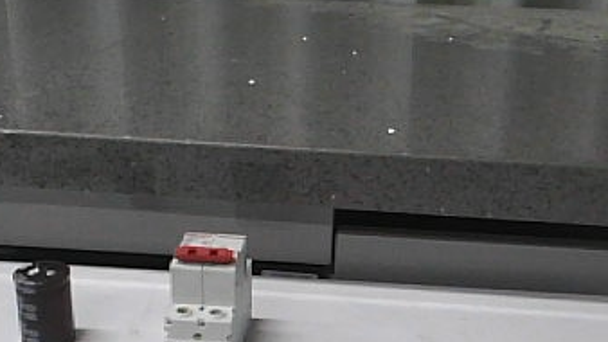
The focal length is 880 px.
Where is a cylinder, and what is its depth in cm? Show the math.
Pixel: (42, 283)
Endpoints: (18, 310), (71, 305)
Apparent span = √((71 − 18)² + (310 − 305)²) = 53 px
Real span ≈ 2.9 cm
Distance = focal length × real span / apparent span = 880 × 2.9 / 53 = 48.2 cm
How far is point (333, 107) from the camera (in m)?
0.640
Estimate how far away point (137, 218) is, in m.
0.594
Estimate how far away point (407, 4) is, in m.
1.057
